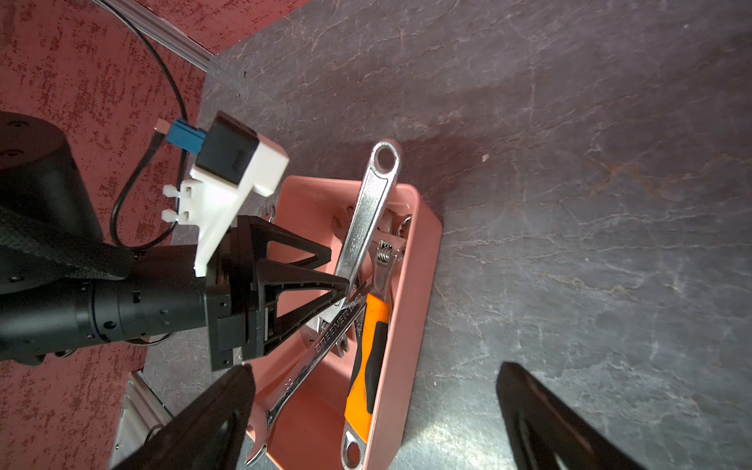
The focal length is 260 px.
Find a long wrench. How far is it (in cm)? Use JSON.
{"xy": [380, 178], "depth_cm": 17.7}
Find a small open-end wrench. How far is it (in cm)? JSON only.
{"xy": [267, 407], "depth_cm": 24.2}
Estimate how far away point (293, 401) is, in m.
0.294
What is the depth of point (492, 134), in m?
0.254
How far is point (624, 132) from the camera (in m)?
0.201
